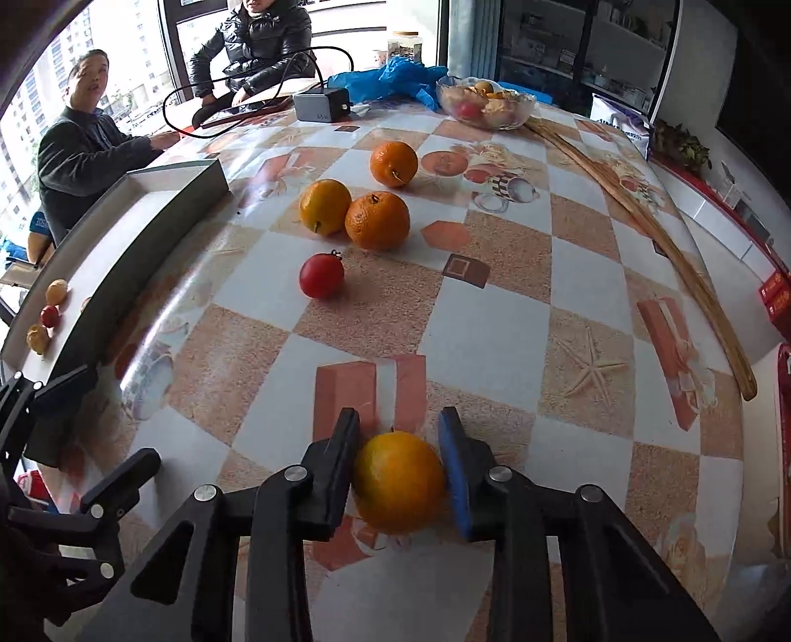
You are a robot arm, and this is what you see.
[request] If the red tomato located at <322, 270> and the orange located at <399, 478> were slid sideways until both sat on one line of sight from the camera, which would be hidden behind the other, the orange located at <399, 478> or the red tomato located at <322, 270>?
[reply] the red tomato
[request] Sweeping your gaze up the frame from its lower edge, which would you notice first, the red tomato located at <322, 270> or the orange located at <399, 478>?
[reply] the orange
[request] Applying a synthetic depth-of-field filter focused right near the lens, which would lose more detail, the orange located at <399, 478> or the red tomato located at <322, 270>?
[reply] the red tomato
